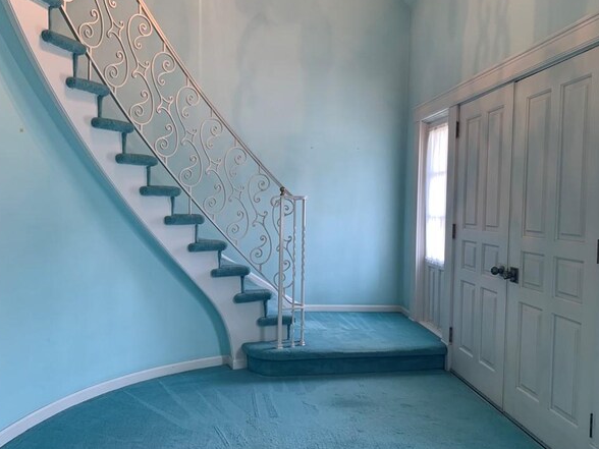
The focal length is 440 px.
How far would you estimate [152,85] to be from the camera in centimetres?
422

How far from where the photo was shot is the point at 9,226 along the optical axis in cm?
247

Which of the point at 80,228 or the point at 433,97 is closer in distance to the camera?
the point at 80,228

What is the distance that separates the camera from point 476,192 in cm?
335

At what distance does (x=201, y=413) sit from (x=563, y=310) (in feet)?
7.48

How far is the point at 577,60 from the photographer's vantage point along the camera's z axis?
7.86 ft

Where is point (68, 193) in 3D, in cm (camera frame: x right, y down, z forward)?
(-148, -20, 284)

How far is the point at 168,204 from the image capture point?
3.22 metres

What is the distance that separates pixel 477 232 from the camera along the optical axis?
3.33 meters

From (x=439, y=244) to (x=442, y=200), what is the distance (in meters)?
0.42

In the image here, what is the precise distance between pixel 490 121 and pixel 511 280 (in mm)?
1128

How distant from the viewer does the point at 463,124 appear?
3.56 meters

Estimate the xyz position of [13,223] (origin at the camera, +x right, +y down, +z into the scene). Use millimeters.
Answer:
(-1614, -5, 2492)

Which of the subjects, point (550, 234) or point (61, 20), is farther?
point (61, 20)

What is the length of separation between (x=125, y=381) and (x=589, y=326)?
3.01 meters

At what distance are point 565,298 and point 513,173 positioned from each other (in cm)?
86

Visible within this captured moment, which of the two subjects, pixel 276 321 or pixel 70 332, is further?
pixel 276 321

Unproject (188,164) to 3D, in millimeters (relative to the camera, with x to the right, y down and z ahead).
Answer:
(-1085, -589, 4356)

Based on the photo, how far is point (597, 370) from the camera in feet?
7.25

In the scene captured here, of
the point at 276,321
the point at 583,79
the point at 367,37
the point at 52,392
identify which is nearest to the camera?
the point at 583,79

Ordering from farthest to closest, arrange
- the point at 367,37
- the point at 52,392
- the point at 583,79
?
the point at 367,37
the point at 52,392
the point at 583,79

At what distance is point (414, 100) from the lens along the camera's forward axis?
4655mm

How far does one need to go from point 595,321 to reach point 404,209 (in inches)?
108
